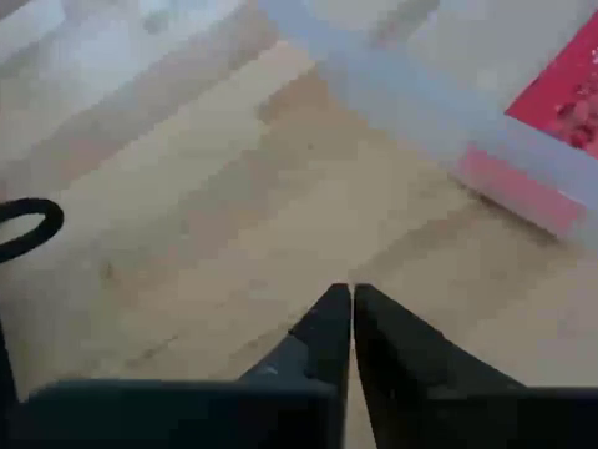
closer to camera (point [410, 301] vs point [410, 129]) - point [410, 301]
closer to camera (point [439, 282] vs point [384, 94]) - point [439, 282]
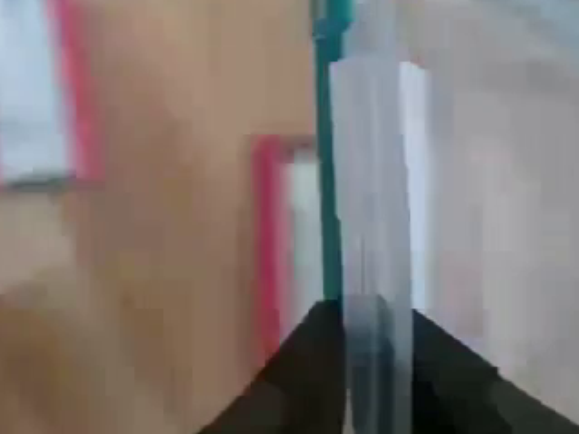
closer to camera (point [147, 273] vs point [265, 149]) - point [147, 273]
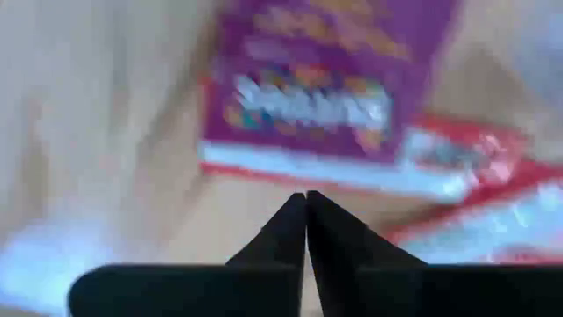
closer to camera (point [200, 124] vs point [453, 229]) - point [200, 124]
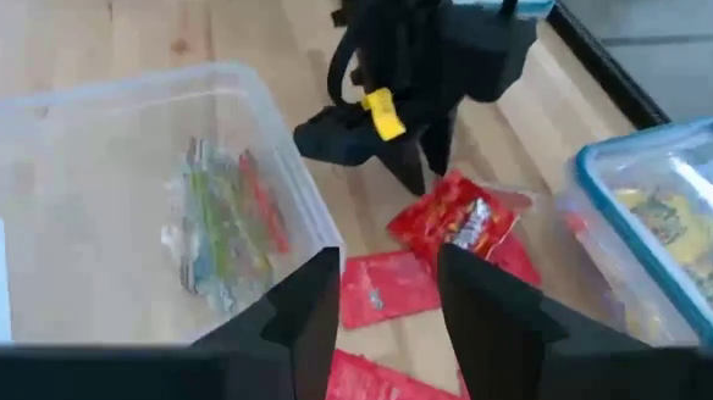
closer to camera (point [482, 301] vs point [32, 204]) - point [482, 301]
